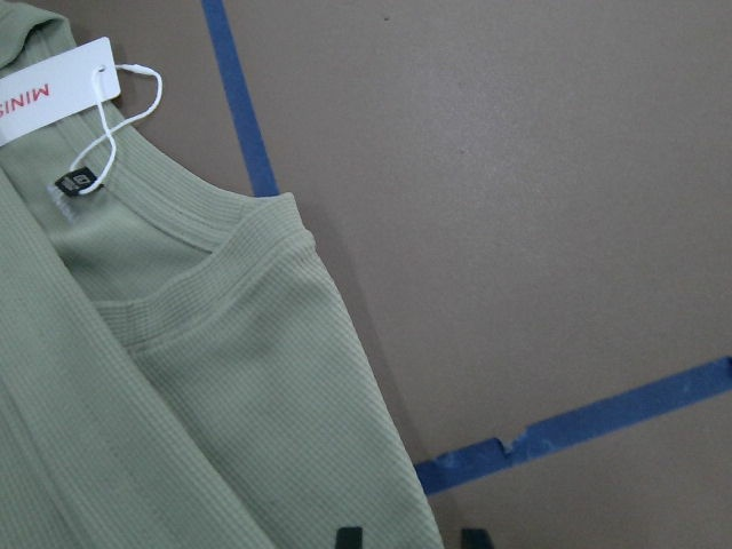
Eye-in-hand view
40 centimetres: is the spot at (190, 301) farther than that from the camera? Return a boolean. false
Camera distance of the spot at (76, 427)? ~18.1 centimetres
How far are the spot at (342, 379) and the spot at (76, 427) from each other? ~9.3 centimetres
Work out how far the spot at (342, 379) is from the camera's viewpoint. ~17.7 centimetres
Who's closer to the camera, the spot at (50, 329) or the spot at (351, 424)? the spot at (351, 424)
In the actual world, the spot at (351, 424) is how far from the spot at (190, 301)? ~7.9 centimetres
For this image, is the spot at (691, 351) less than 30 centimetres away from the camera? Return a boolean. true
